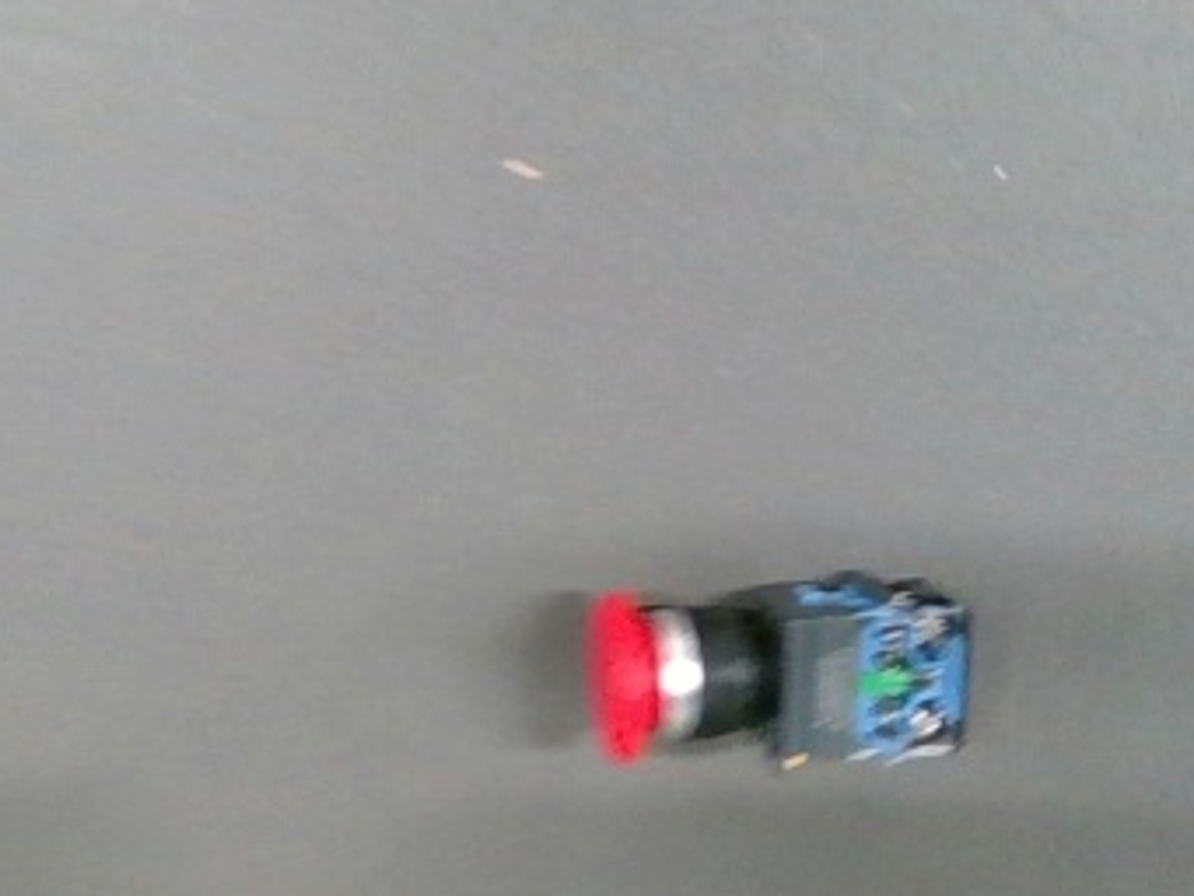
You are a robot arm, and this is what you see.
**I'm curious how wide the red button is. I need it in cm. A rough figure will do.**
4 cm

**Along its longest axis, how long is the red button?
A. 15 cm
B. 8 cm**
B

